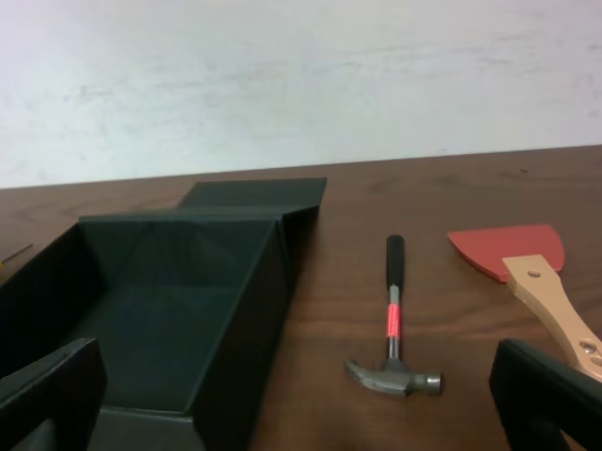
distance camera to the surface at (294, 201) = 52.3 centimeters.
the surface at (166, 133) observed depth = 62.2 centimeters.
the surface at (40, 267) depth (from camera) = 34.0 centimeters.
viewer distance to the surface at (35, 269) = 33.4 centimeters.
camera-to-surface at (241, 400) distance = 24.2 centimeters.
farther from camera (the surface at (281, 422) vs the surface at (186, 63)) = The surface at (186, 63).
